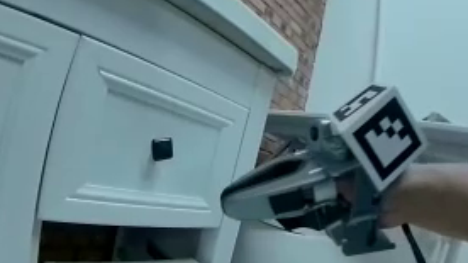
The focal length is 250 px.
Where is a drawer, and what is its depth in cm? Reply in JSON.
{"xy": [100, 173], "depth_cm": 30.8}
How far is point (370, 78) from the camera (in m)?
1.11
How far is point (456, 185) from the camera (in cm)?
19.5
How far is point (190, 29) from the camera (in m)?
0.35
